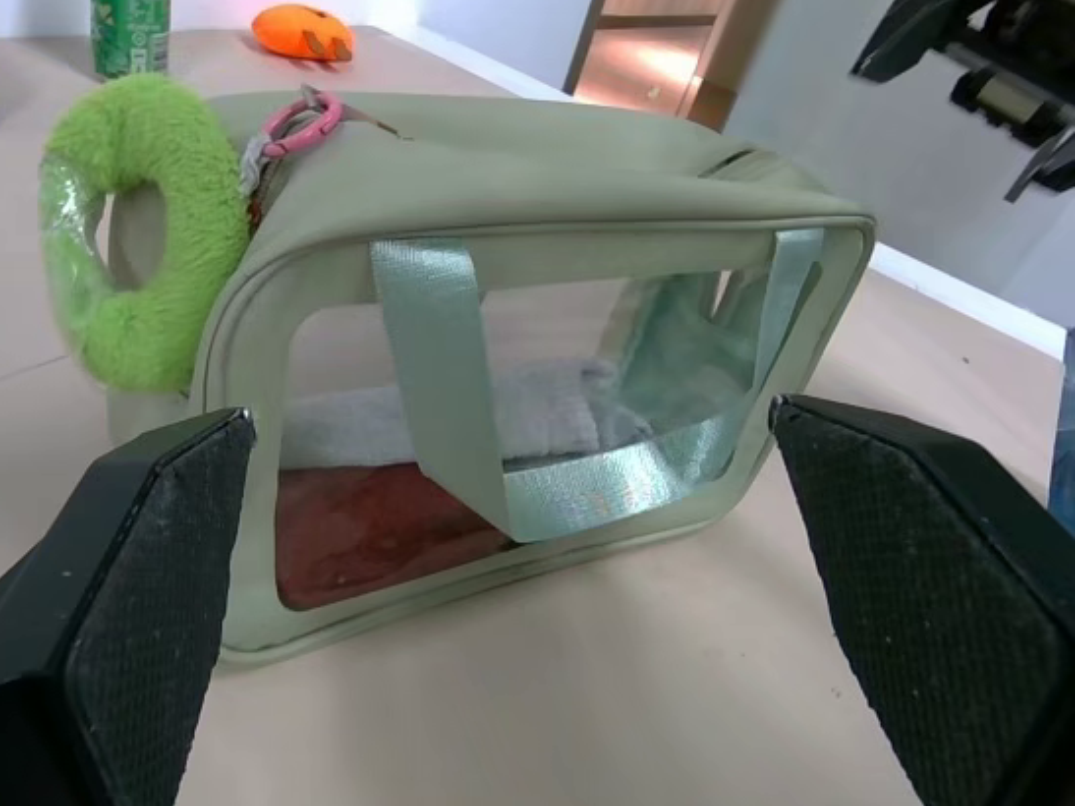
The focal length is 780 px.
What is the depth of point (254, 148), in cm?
18.0
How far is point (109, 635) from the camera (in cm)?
6.3
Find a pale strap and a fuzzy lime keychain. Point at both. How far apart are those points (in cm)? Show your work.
Pale strap: pixel (427, 278), depth ≈ 17.9 cm
Fuzzy lime keychain: pixel (142, 130), depth ≈ 17.1 cm
Offset in the image plane ≈ 7.1 cm
Depth offset = 17.9 - 17.1 = 0.8 cm
Straight-line distance = sqrt(offset in the image plane^2 + depth offset^2) = sqrt(7.1^2 + 0.8^2) = 7.1 cm
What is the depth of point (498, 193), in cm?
18.3
